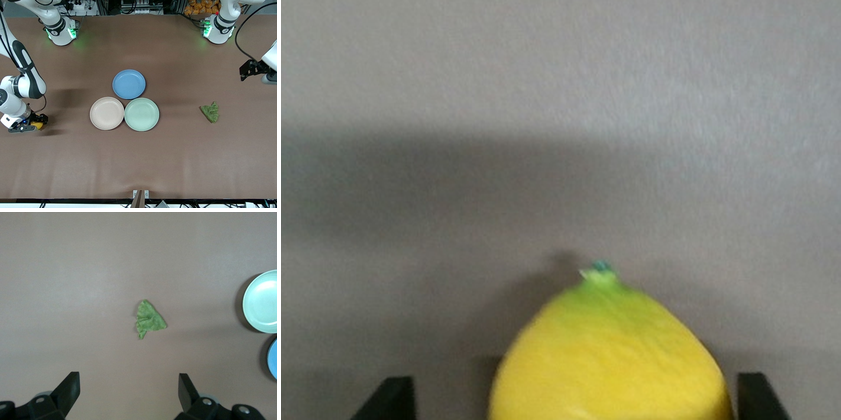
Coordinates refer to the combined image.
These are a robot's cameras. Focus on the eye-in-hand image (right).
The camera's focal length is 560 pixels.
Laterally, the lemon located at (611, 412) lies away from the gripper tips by ten millimetres right.
